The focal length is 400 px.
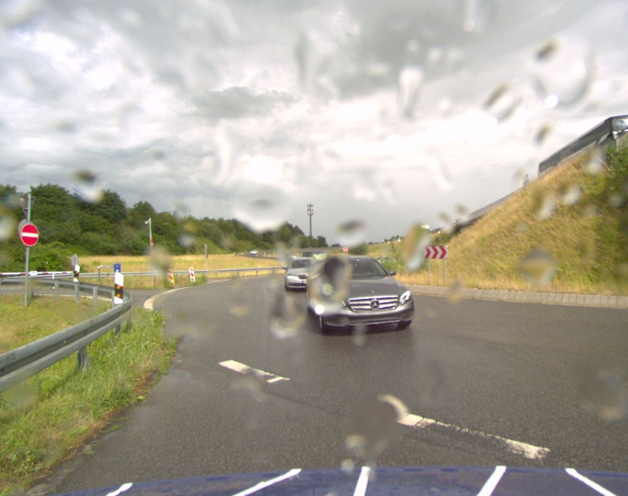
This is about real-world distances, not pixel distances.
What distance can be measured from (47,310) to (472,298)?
1390cm

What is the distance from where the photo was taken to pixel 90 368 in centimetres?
630

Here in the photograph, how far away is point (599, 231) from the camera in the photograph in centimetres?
1422

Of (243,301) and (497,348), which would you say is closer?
(497,348)

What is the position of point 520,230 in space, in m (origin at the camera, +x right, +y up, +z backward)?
(9.61, 0.81, -17.33)

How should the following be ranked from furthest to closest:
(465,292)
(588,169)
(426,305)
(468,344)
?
(588,169) > (465,292) > (426,305) > (468,344)

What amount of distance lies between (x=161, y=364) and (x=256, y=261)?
2928 inches

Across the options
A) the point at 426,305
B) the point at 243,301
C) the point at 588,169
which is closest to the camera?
the point at 426,305

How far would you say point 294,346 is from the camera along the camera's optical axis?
7345 mm

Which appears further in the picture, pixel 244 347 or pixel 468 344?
pixel 244 347

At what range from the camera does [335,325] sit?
718cm

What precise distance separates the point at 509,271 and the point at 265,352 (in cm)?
1169

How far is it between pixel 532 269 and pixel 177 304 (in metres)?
13.1

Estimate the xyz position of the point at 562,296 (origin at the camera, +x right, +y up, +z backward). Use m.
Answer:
(6.66, -1.30, -9.78)

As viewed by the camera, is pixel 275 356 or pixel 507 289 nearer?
pixel 275 356

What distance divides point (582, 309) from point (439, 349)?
5.30 meters

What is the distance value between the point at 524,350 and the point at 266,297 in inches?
424

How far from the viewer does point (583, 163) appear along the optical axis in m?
19.4

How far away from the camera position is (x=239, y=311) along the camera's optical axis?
39.7 feet

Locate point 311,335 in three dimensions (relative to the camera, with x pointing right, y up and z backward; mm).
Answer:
(12, -1812, -8174)

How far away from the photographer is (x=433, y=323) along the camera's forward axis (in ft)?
27.9

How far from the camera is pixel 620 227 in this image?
1383 cm

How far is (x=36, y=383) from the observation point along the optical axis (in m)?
4.28
